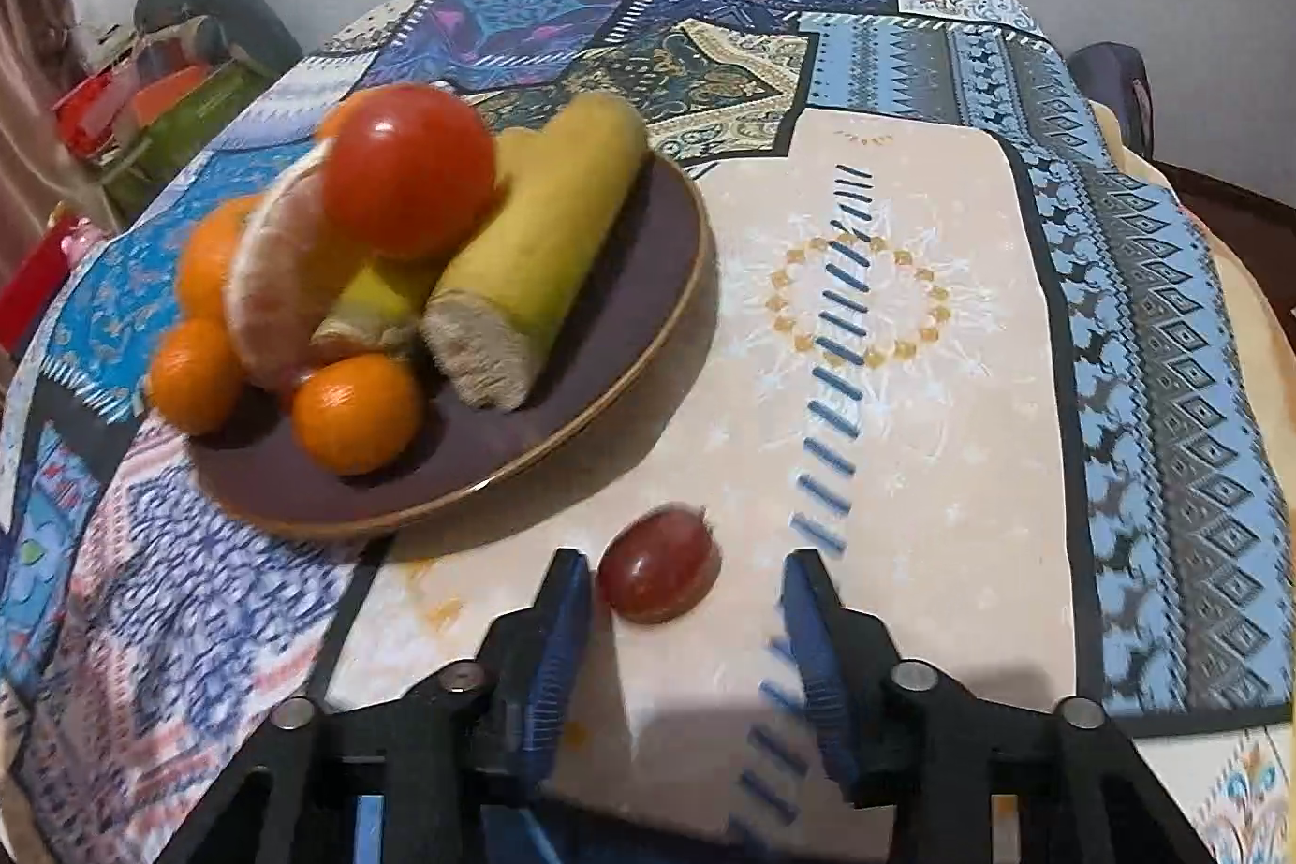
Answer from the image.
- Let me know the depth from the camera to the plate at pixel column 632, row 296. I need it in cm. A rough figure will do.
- About 15 centimetres.
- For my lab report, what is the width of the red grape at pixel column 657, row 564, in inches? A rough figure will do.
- Close to 1 inch.
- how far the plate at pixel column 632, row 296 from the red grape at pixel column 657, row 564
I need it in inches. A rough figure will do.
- roughly 3 inches
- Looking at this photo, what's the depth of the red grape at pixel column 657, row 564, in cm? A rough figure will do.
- I'd estimate 11 centimetres.
